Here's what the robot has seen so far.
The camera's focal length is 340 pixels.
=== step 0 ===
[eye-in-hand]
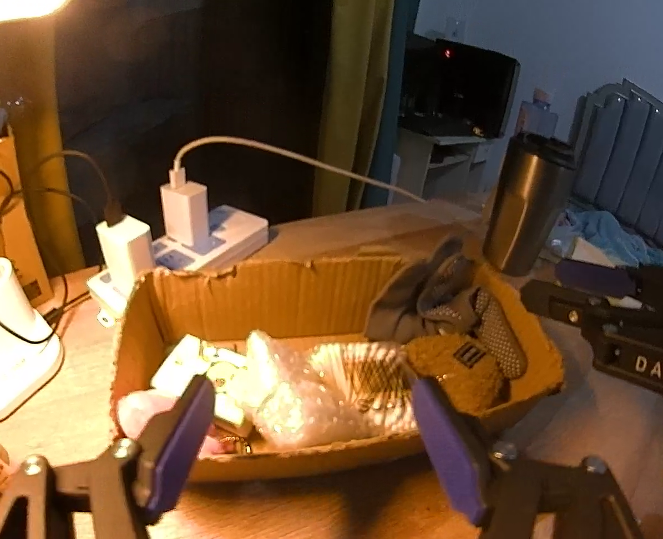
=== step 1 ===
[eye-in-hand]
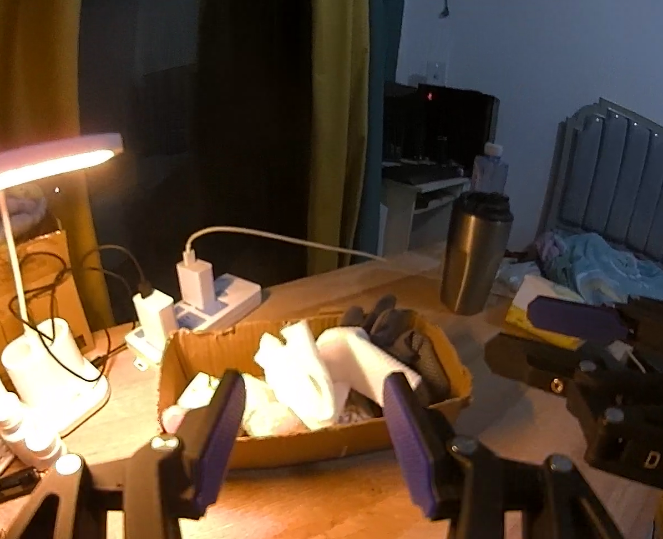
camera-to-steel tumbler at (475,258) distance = 0.42m.
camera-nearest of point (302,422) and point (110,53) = Point (302,422).
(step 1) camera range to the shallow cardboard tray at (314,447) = 0.23m.
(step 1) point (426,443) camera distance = 0.08m.
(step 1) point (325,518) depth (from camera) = 0.21m.
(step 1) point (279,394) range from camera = 0.25m.
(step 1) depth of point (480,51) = 1.56m.
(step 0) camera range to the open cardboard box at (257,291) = 0.23m.
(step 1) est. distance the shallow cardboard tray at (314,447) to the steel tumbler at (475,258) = 0.32m.
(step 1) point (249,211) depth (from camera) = 1.03m.
